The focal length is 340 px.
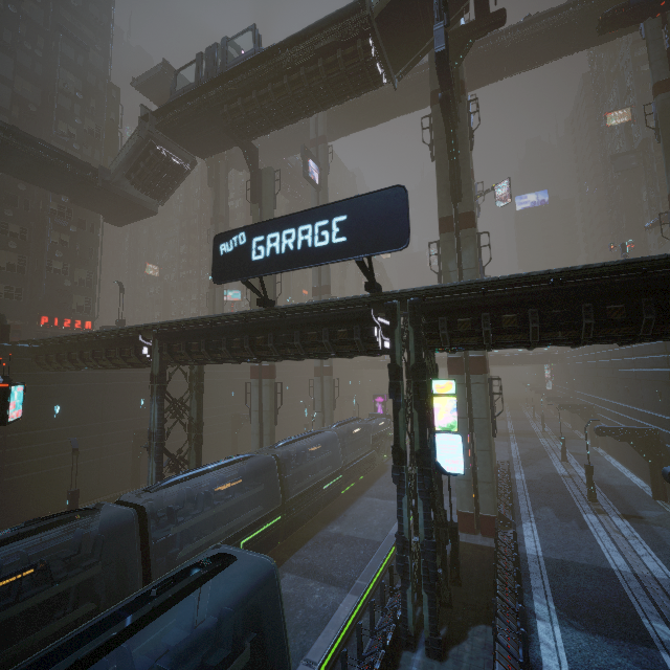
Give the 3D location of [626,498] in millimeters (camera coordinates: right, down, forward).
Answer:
(20752, 11661, 23844)

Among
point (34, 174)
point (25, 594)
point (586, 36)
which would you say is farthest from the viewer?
point (586, 36)

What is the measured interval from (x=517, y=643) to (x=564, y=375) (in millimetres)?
57286

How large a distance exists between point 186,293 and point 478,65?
2584 inches

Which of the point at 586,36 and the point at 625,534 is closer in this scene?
the point at 625,534

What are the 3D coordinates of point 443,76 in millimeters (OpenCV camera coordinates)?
(5761, -13721, 17812)

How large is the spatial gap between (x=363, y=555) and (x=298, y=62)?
30.5 meters

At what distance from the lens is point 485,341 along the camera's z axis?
436 inches

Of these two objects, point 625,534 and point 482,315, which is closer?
point 482,315

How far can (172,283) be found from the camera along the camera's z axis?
77750 mm

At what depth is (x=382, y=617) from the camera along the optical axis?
1270 centimetres

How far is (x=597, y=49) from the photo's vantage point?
65.4m

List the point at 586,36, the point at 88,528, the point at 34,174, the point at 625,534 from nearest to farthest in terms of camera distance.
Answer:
1. the point at 625,534
2. the point at 88,528
3. the point at 34,174
4. the point at 586,36

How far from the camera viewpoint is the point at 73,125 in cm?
3612

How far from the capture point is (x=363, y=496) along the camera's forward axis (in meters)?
28.5

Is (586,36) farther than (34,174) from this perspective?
Yes

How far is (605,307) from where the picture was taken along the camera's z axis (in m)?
9.52

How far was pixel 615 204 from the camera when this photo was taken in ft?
203

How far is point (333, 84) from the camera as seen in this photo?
21.7m

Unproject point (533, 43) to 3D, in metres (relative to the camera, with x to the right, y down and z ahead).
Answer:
(19.56, -28.75, 33.03)

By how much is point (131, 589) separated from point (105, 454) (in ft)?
64.2

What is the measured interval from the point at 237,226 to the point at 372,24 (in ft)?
179

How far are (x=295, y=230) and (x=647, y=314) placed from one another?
10530mm
